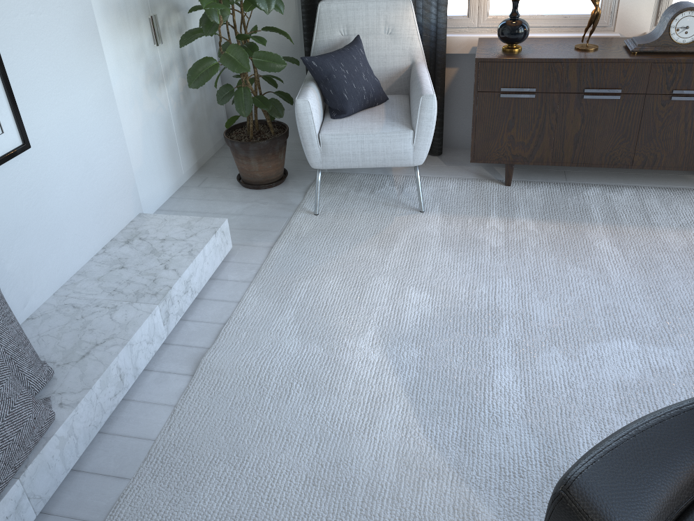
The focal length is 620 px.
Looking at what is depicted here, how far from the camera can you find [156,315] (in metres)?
1.97

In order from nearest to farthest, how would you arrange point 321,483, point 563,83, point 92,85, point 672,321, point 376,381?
point 321,483 < point 376,381 < point 672,321 < point 92,85 < point 563,83

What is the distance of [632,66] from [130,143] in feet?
6.90

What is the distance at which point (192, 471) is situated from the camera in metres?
1.61

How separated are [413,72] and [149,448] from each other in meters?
1.94

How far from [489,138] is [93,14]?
1684 millimetres

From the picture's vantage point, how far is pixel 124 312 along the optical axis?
1.96 metres

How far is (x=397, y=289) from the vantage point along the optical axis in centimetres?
223

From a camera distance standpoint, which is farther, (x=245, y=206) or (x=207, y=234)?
(x=245, y=206)

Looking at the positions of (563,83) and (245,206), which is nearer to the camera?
(563,83)

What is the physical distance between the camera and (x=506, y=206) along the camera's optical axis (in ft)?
8.96

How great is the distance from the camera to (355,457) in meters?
1.62

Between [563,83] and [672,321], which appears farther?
[563,83]

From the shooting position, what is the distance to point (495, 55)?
2.61 meters

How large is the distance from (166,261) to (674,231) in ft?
6.51

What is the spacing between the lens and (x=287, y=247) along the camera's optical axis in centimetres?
252

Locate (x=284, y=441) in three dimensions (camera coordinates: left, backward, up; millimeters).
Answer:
(168, -1676, -482)

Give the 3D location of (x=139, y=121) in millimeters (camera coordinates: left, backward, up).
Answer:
(901, -2661, 601)

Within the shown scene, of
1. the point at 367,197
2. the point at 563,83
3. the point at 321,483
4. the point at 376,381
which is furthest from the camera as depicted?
the point at 367,197

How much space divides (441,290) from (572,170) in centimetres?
124

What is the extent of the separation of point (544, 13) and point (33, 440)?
272 centimetres

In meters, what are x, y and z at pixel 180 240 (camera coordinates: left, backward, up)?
(0.62, -2.32, 0.07)

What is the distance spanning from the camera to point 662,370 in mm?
1817
